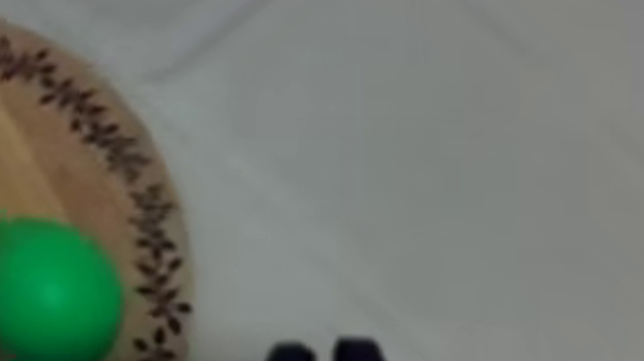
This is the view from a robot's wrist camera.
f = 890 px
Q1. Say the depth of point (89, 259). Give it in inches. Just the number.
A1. 14.2

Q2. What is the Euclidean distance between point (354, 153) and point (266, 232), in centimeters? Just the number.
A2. 7.0

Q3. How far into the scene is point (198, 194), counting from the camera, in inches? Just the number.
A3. 17.7

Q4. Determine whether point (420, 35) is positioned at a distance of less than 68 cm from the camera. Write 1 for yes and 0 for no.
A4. 1

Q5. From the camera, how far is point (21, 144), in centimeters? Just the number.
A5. 43.0

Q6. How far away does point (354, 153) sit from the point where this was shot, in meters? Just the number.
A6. 0.483

